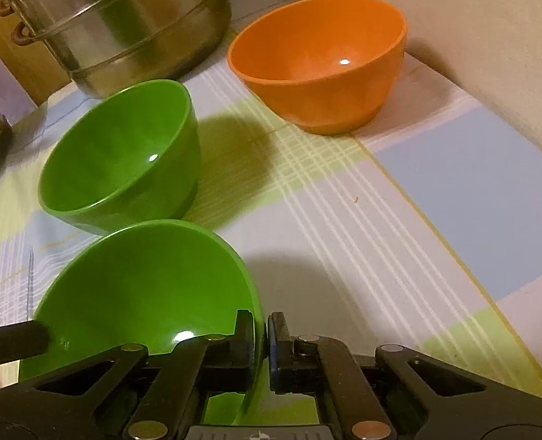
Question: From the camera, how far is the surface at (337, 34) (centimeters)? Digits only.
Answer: 32.9

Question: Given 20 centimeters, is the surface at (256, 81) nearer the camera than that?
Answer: no

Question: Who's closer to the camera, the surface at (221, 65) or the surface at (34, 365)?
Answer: surface at (34, 365)

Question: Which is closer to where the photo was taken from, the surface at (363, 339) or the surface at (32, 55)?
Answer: surface at (363, 339)

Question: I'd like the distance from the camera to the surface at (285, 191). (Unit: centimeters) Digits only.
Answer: 29.9

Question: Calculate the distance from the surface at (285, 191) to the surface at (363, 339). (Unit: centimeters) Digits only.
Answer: 13.4

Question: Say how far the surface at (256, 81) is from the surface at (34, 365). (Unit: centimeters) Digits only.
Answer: 22.7

